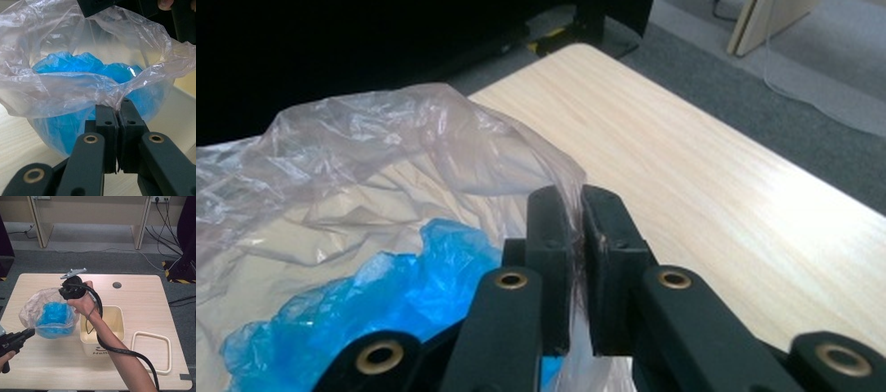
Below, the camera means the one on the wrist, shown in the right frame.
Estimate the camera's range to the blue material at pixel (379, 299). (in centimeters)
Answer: About 16 centimeters
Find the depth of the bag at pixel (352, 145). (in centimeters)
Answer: About 16 centimeters
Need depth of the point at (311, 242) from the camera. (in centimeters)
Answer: About 16 centimeters
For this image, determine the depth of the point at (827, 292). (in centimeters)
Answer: About 31 centimeters
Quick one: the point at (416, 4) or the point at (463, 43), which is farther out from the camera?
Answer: The point at (463, 43)
